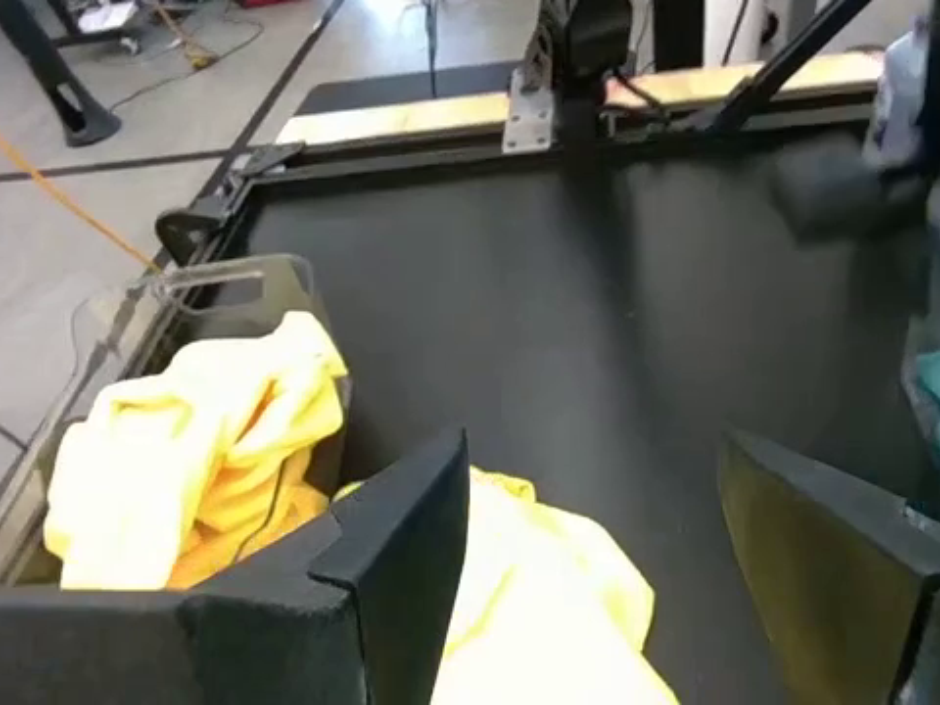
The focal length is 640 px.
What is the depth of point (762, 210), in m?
0.564
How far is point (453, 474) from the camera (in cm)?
9.0
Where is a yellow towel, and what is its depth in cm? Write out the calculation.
Position in the image: (183, 490)
Edge pixels: (46, 540), (336, 388)
Size in the image = √((336 - 46)² + (540 - 388)²) = 327 px
True size ≈ 17.8 cm
Depth = focal length × true size / size in the image = 640 × 17.8 / 327 = 34.8 cm
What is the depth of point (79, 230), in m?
2.334
